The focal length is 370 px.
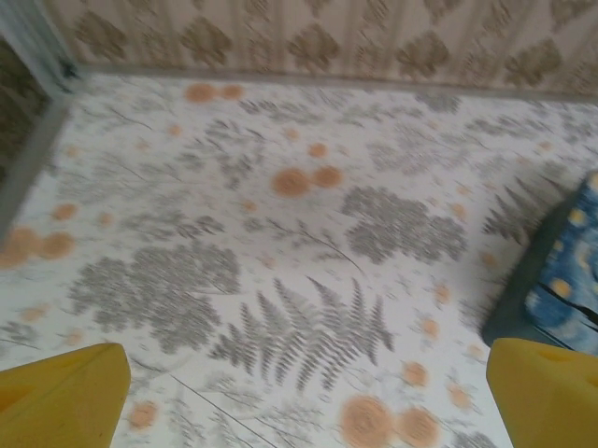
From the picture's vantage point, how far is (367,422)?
11.18 inches

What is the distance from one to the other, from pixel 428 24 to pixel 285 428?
0.456 m

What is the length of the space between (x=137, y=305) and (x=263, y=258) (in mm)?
121

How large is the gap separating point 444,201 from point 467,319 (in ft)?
0.415

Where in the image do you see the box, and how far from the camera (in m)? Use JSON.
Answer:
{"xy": [561, 280], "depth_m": 0.264}

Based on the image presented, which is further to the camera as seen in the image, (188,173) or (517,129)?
(517,129)

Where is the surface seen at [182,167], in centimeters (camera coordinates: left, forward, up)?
(13.3, 40.4, 6.3)

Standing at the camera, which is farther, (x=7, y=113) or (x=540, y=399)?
(x=7, y=113)

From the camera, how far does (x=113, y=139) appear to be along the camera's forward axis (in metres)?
0.422

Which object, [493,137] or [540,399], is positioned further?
[493,137]

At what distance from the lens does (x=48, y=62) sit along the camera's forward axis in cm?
48.4

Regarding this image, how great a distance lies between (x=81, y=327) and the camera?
0.317m

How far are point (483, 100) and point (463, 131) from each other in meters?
0.065

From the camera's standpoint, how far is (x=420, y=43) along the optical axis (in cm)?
45.3

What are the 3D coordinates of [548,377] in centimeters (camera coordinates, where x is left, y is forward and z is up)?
(-5.0, 7.2, -3.1)

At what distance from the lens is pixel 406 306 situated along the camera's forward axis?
330mm

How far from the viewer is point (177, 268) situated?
1.132ft

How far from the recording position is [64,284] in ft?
1.101
